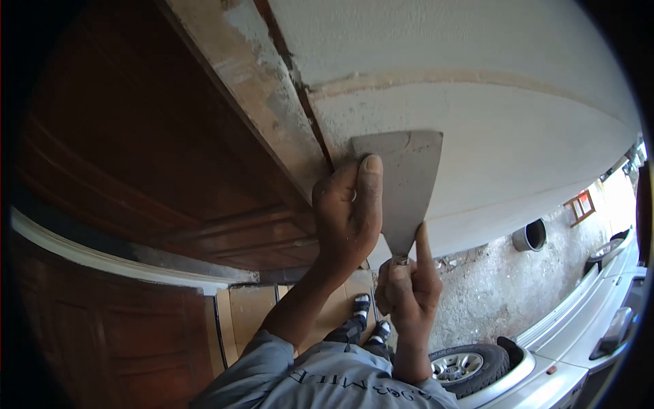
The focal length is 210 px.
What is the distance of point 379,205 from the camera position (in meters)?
0.153

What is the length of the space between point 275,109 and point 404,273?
17.7cm

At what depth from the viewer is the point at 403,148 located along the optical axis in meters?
0.149

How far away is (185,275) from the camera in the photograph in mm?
853

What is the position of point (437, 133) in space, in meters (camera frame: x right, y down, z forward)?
(0.081, -0.062, 0.141)

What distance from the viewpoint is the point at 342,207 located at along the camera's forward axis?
15.9 centimetres

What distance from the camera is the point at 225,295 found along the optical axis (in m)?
1.260

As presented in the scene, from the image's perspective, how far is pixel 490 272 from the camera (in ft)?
4.553

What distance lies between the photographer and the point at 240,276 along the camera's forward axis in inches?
50.78

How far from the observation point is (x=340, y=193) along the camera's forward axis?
0.159 meters

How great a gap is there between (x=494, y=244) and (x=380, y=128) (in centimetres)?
200.5

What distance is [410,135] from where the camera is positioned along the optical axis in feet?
0.471

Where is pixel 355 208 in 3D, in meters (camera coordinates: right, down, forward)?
(0.017, -0.004, 0.159)

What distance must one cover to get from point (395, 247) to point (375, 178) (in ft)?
0.266

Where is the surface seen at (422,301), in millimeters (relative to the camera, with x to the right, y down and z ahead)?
(92, 91, 187)
